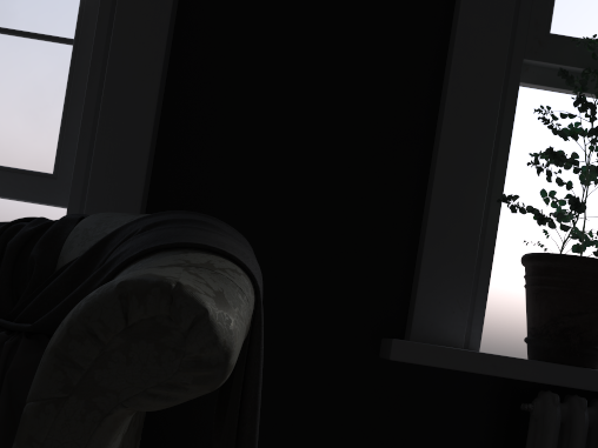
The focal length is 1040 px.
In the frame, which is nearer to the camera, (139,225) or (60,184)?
(139,225)

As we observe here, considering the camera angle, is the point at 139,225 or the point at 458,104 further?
the point at 458,104

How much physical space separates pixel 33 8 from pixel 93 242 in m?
1.28

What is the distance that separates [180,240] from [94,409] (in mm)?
530

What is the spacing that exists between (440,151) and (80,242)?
1.33m

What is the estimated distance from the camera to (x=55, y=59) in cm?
356

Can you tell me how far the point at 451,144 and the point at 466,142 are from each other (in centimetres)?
5

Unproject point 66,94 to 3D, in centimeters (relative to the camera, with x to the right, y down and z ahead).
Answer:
(-77, -43, 353)

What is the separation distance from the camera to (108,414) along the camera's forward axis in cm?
182

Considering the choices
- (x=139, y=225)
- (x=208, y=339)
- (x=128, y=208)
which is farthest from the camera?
(x=128, y=208)

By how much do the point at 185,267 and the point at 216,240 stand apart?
0.23 metres

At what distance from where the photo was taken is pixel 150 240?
2301 mm

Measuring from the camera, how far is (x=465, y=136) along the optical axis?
347cm

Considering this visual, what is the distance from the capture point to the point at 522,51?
3536 mm

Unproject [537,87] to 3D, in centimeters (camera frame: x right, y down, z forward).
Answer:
(81, -46, 361)

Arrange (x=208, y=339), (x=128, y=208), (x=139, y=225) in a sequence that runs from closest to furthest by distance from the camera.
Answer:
(x=208, y=339) → (x=139, y=225) → (x=128, y=208)

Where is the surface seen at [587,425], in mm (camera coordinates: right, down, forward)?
(885, 615, 3147)

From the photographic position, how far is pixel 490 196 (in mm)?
3500

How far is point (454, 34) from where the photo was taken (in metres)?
3.53

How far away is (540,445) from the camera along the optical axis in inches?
125

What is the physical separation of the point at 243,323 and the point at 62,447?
404mm

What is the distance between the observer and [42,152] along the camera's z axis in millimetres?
3529
